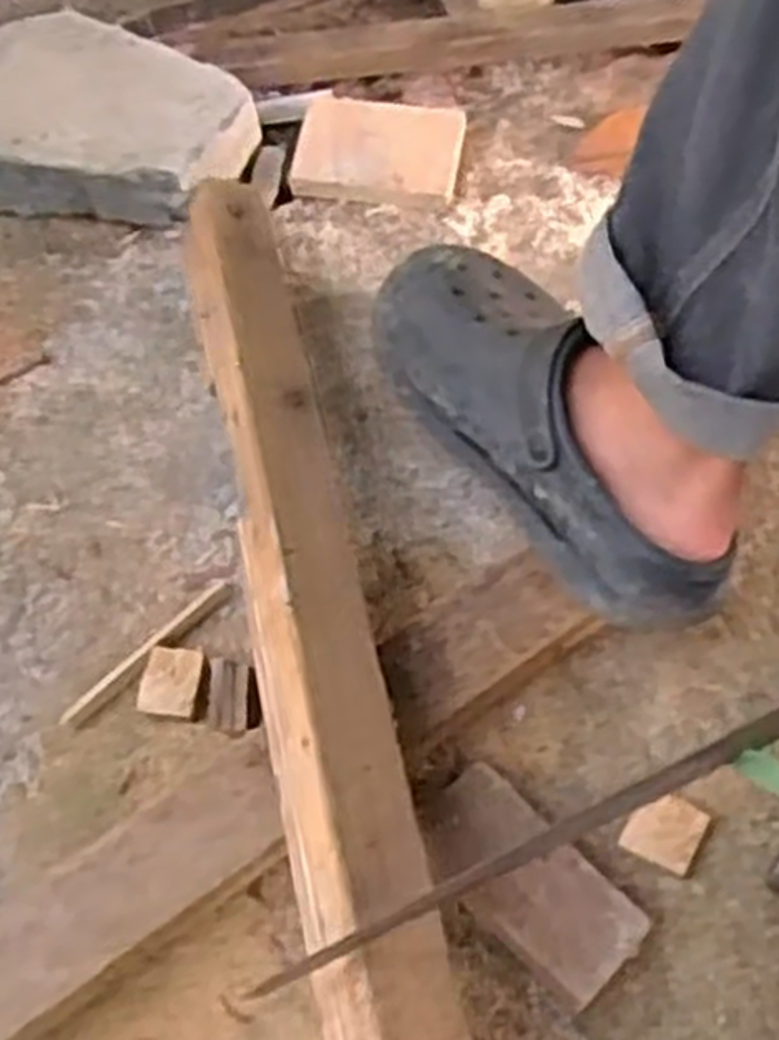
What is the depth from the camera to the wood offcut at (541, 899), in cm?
60.4
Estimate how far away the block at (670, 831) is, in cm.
62.7
